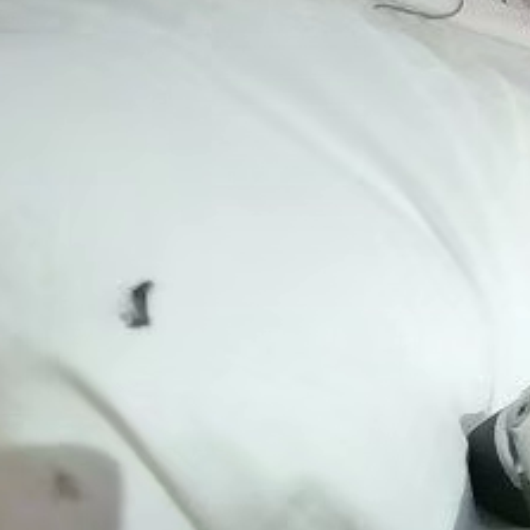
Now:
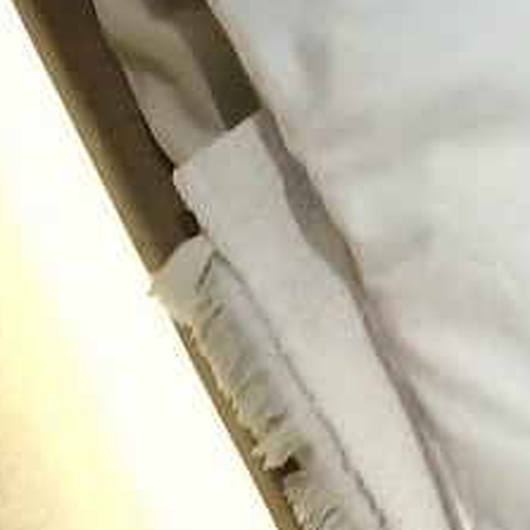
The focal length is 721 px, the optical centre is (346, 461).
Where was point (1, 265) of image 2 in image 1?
out of view
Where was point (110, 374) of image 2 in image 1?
out of view
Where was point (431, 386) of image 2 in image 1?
out of view
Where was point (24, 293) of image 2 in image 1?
out of view
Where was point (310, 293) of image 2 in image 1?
out of view
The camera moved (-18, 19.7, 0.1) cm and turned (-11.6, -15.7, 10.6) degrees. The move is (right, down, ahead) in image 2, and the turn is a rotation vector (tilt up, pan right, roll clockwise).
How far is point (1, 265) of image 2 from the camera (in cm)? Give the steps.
Same point in image 1: out of view, so can't triangulate
Depth ≈ 60.4 cm
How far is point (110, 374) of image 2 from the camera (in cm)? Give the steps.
Same point in image 1: out of view, so can't triangulate
Depth ≈ 60.9 cm
